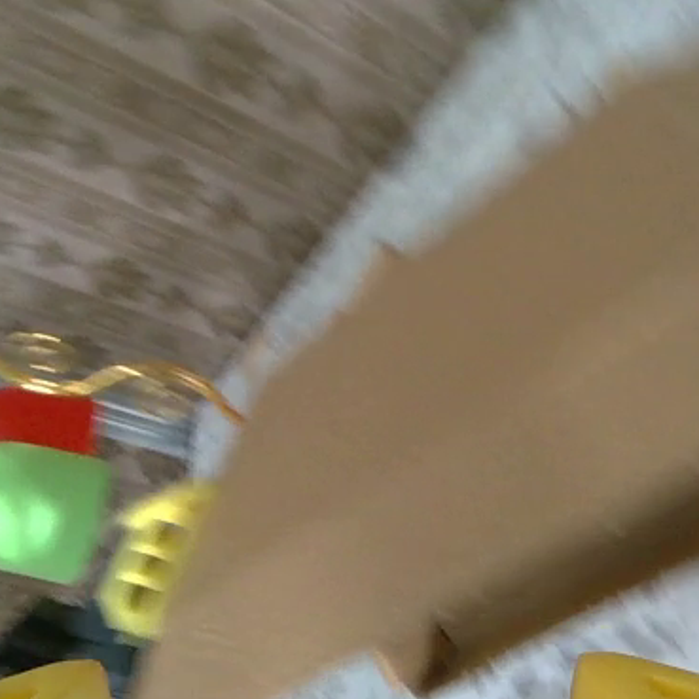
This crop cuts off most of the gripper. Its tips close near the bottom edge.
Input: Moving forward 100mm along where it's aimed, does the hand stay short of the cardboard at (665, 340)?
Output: Nope.
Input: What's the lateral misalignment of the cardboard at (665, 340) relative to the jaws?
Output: Right by 58mm.
